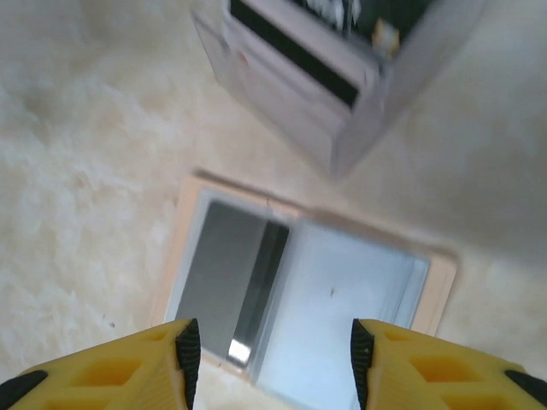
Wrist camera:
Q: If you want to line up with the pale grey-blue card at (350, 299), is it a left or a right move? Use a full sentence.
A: For alignment with the pale grey-blue card at (350, 299), the direction of travel is right.
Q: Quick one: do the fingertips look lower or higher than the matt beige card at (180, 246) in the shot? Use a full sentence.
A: In the shot, the fingertips appear lower than the matt beige card at (180, 246).
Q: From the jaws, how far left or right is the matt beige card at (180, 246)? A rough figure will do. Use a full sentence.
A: Laterally, the matt beige card at (180, 246) lies away from the gripper tips by 2 in left.
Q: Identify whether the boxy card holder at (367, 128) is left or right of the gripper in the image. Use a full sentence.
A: The lateral correction needed for the boxy card holder at (367, 128) is to the right.
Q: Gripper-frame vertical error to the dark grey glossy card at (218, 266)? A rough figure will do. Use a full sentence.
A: For the arm to point straight at the dark grey glossy card at (218, 266), its up/down shift in the tool frame is 2 in down.
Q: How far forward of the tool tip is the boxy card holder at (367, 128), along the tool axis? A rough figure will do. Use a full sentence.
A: The boxy card holder at (367, 128) lies ahead of the gripper tips, along the gripper axis, by 4 in.
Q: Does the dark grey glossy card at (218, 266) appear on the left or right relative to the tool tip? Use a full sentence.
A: Relative to the end effector, the dark grey glossy card at (218, 266) falls on the left.
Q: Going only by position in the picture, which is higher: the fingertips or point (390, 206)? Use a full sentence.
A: In the picture, point (390, 206) appears higher than the fingertips.
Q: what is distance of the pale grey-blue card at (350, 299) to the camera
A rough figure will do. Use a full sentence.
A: The distance between the lens and the pale grey-blue card at (350, 299) is 7 in.
